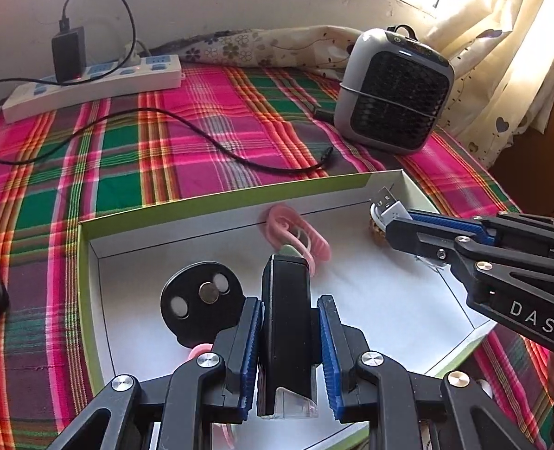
<question>Looking at this photo, what's the depth of the spot at pixel <308, 297>? Measure in centimetres.</question>
<answer>10.9 cm</answer>
<question>So how far away from us is the spot at pixel <267, 39> in this picture? Measure in centimetres.</question>
<answer>36.8 cm</answer>
<question>The spot at pixel <134, 280>: less than 6.7 cm from camera?</question>
<answer>no</answer>
